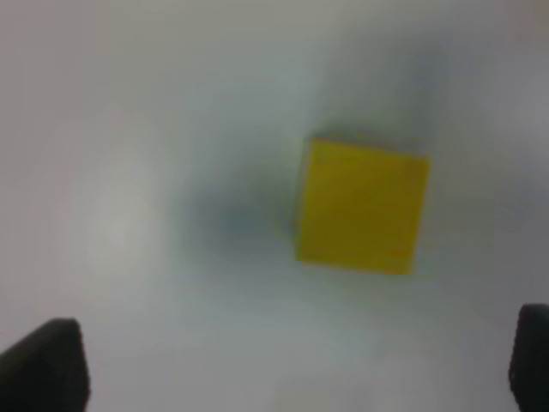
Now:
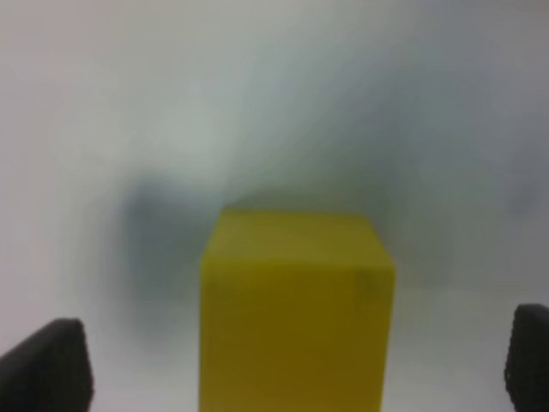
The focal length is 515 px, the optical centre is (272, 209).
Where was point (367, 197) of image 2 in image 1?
[414, 135]
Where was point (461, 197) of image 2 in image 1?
[477, 141]
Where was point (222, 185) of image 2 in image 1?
[316, 117]
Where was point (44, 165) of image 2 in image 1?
[197, 91]
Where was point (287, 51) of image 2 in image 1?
[372, 30]
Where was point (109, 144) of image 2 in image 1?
[244, 81]
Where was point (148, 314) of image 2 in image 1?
[251, 205]
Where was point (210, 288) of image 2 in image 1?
[326, 156]
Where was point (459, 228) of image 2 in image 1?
[473, 162]
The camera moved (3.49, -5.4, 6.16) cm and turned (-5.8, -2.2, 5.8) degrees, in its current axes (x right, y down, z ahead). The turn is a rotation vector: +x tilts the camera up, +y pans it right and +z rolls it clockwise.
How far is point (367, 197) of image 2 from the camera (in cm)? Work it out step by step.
Same point in image 1: (414, 135)
Lens distortion: small
Corrected for the turn = (414, 135) rotated by (5.8, 2.2, -5.8) degrees = (428, 64)
Disparity in y = 64 - 197 = -133 px
Pixels from centre = 64 - 209 = -145 px
Depth = (focal length × move down - pixels from centre × move ahead) / disparity = (515 × (-5.4) - (-145) × 6.16) / (-133) = (-2781 - (-893.2)) / (-133) = -1887.8 / (-133) = 14.2 cm
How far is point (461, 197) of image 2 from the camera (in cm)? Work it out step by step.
Same point in image 1: (477, 141)
Lens distortion: small
Corrected for the turn = (477, 141) rotated by (5.8, 2.2, -5.8) degrees = (494, 63)
Disparity in y = 63 - 197 = -134 px
Pixels from centre = 63 - 209 = -146 px
Depth = (focal length × move down - pixels from centre × move ahead) / disparity = (515 × (-5.4) - (-146) × 6.16) / (-134) = (-2781 - (-899.36)) / (-134) = -1881.64 / (-134) = 14.0 cm
